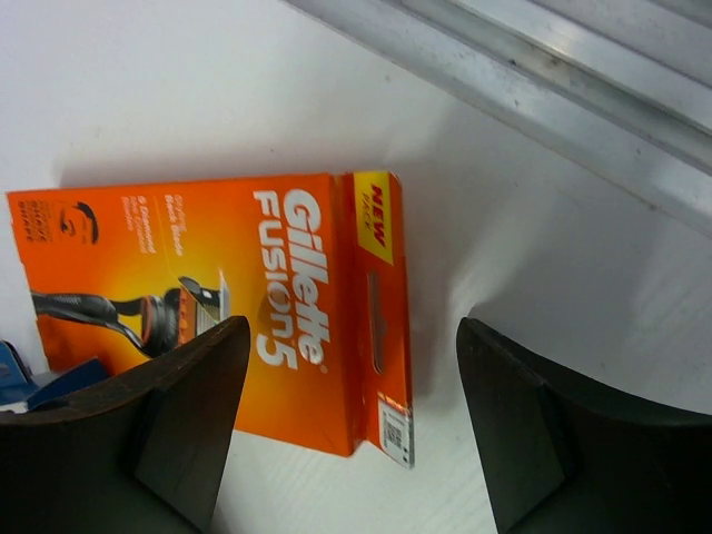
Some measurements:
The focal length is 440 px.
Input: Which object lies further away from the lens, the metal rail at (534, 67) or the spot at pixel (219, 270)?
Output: The spot at pixel (219, 270).
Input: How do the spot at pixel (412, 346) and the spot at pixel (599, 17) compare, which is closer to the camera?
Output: The spot at pixel (599, 17).
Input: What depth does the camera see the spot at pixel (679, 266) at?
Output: 12.3 cm.
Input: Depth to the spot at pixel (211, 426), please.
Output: 11.2 cm.
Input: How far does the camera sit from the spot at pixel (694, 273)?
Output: 12.2 cm.
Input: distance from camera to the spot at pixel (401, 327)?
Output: 13.8 cm.
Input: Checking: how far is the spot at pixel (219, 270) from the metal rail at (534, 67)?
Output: 12.4 cm.
